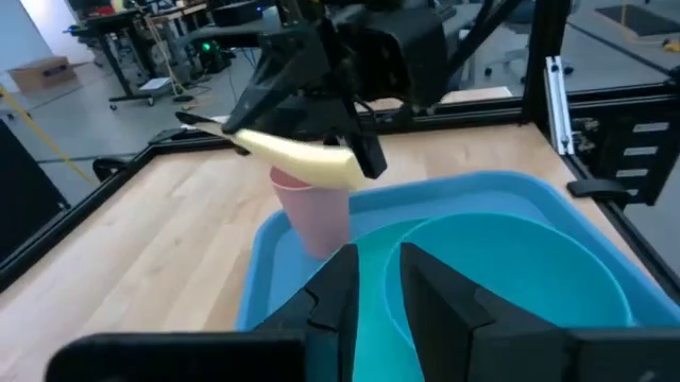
(1) How far is the pink cup beyond where the jaws currently end, along the gripper axis?
Solution: 213 mm.
(2) Would a move to the left bring the gripper in line with the pink cup? (Y/N)
Solution: Y.
